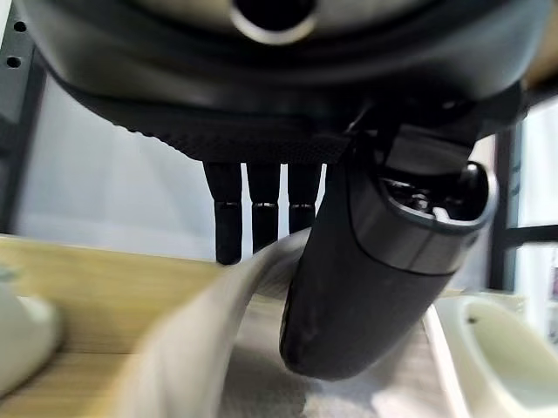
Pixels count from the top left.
Between the surface at (353, 126) and the surface at (215, 367), what's the distance? Report lengths in inches. Roughly is fine. Answer: About 4 inches.
Check which of the surface at (289, 151) and the surface at (215, 302) is farther from the camera. Answer: The surface at (215, 302).
At what distance from the camera does the surface at (357, 325) appear? Report lengths in inches. Roughly is fine. Answer: About 3 inches.
How far away from the viewer does the surface at (161, 367) sit? Report lengths in inches. Roughly is fine. Answer: About 4 inches.
What is the distance between the camera and the surface at (331, 229)? Report lengths in inches. Roughly is fine. Answer: About 3 inches.
I need the actual distance from the surface at (289, 151) to the surface at (357, 325), not the on-screen one. Report lengths in inches. Roughly is fine. Answer: About 2 inches.
Is the surface at (353, 126) more in the foreground than the surface at (215, 367)? Reply YES or NO. Answer: YES.
What distance separates the surface at (331, 229) from the surface at (161, 367)? Report lengths in inches. Roughly is fine. Answer: About 4 inches.
